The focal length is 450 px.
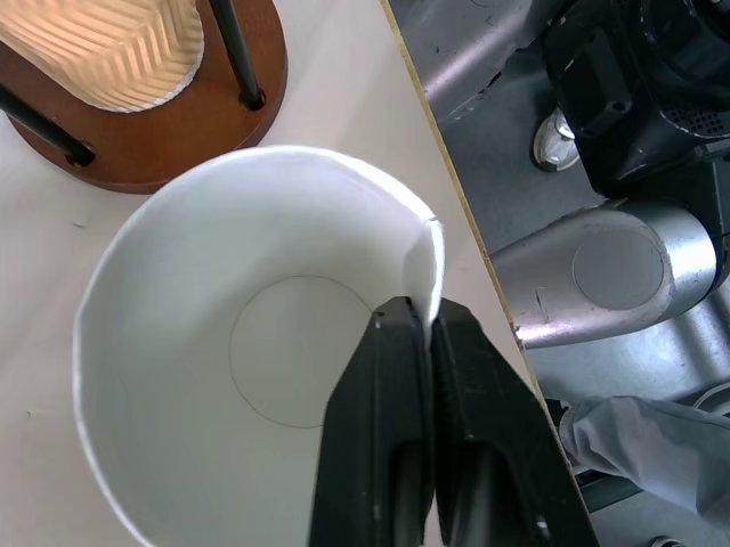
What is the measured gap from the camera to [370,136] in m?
0.184

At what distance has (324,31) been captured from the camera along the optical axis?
0.622 feet

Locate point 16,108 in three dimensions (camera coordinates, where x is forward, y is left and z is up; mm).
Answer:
(128, 101, 48)

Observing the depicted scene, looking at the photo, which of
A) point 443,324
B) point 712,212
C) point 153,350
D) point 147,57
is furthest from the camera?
point 712,212

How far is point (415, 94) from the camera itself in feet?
0.619

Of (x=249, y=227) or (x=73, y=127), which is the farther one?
(x=73, y=127)

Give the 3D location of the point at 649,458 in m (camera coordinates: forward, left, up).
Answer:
(0.635, -0.403, -0.262)

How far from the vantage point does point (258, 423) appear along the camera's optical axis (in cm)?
13.6

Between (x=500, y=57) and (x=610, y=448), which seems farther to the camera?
(x=610, y=448)

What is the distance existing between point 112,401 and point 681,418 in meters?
0.751

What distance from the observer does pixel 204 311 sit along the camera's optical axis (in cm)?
11.9

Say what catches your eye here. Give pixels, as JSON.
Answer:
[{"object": "wall", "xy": [424, 256]}]

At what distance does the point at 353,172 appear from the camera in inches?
3.01

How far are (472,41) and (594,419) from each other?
677 millimetres

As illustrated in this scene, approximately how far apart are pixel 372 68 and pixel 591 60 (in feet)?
0.448

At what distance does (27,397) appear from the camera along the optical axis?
161 mm

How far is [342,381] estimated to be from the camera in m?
0.069

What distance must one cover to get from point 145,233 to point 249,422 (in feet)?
0.250
